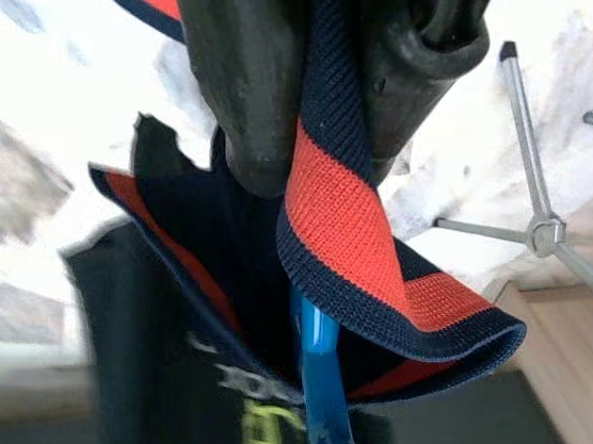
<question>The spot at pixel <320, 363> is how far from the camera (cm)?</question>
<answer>10.4 cm</answer>
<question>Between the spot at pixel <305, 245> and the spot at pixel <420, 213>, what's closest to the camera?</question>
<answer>the spot at pixel <305, 245></answer>
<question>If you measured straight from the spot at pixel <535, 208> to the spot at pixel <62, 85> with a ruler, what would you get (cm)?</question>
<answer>85.9 cm</answer>
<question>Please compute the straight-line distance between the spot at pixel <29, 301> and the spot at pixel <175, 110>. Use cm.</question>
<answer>64.8 cm</answer>
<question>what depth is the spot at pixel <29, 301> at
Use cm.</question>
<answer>104.9 cm</answer>
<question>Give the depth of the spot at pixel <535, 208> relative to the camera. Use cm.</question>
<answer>74.5 cm</answer>
